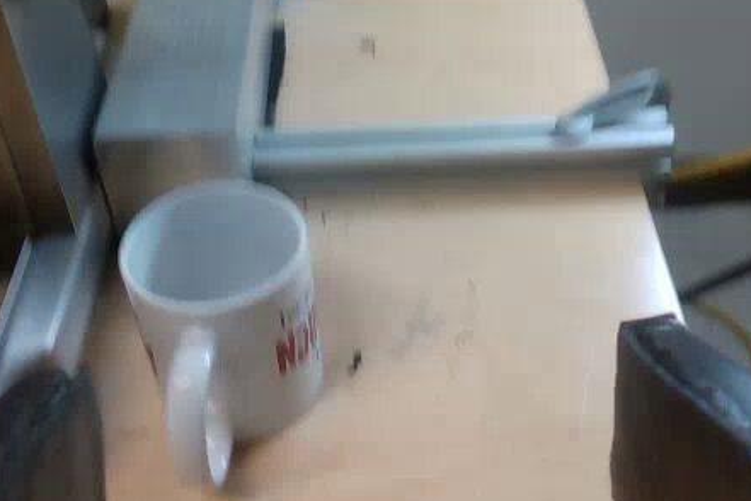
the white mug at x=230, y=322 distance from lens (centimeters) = 42.6
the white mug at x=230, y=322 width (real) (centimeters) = 7.5
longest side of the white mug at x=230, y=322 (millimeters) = 121
